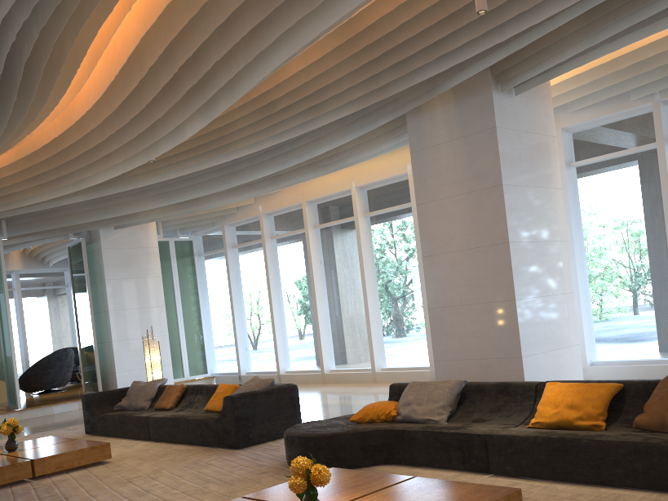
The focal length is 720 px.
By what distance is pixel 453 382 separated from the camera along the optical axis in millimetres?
6109

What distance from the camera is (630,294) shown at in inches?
371

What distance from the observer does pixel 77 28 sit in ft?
20.6

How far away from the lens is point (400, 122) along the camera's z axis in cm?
951

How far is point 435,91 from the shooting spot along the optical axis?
7.80 m

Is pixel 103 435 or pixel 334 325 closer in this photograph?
pixel 103 435

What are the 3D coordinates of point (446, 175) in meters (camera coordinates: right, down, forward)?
(1.29, -0.85, 8.33)

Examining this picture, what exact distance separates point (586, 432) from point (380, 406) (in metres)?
2.05

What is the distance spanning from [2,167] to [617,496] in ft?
32.1

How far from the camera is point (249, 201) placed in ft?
49.8

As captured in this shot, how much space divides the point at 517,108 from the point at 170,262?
33.4 ft

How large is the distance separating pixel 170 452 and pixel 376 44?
15.7 feet

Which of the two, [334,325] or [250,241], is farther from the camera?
[250,241]

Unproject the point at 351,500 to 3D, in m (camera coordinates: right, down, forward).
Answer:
(0.10, 1.47, 4.16)

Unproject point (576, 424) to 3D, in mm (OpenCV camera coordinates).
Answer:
(1711, 1227, 4941)

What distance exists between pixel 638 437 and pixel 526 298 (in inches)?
137

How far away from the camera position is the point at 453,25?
6.46 metres

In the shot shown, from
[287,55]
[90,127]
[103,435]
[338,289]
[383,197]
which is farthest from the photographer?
[338,289]

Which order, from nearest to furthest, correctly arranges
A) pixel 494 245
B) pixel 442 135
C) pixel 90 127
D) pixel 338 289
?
pixel 494 245 → pixel 442 135 → pixel 90 127 → pixel 338 289

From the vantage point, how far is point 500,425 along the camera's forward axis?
551 centimetres

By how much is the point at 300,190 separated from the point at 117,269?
164 inches

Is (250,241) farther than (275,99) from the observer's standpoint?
Yes

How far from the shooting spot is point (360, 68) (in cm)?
759
